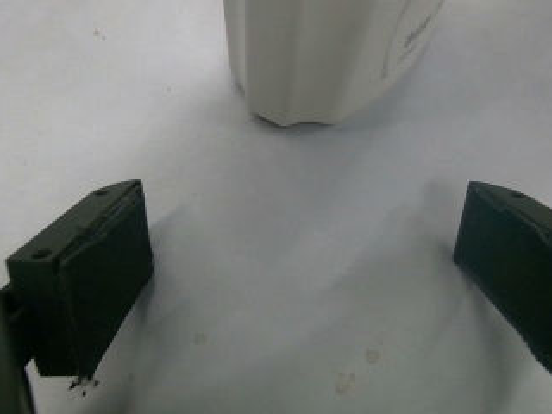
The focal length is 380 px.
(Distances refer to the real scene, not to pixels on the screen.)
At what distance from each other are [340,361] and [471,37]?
0.407 feet

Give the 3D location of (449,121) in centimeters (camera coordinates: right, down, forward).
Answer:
(5.7, -2.8, 12.1)

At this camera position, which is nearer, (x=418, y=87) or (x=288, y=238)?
(x=288, y=238)

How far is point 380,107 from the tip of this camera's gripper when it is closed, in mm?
44

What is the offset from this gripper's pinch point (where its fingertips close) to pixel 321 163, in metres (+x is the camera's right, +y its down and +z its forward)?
(0.003, -0.015, 0.003)

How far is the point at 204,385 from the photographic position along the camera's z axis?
0.09 m

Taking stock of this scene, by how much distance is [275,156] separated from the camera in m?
0.12

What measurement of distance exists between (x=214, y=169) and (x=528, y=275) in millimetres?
83

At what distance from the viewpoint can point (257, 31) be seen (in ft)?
0.29

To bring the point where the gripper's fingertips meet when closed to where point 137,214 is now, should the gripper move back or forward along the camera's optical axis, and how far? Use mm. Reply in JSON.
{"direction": "back", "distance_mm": 28}

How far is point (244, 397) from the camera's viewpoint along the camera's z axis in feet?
0.29

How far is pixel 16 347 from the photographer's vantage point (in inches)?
2.07

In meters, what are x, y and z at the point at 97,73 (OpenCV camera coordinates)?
(-0.061, -0.046, 0.129)

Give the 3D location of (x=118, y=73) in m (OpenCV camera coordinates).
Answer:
(-0.054, -0.046, 0.129)

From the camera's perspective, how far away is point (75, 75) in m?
0.13

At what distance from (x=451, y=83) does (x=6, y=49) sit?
157 mm

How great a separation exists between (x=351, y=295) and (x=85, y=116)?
0.327 feet

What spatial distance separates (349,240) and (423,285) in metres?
0.02

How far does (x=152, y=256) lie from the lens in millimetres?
103

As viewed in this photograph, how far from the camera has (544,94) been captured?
126mm

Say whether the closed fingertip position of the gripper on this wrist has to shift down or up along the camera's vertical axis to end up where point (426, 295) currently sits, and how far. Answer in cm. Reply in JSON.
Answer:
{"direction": "down", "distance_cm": 2.2}

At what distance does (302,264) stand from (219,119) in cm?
5.4

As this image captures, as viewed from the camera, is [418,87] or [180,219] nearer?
[180,219]

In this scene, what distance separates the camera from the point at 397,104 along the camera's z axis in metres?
0.12

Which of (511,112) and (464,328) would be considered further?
(511,112)
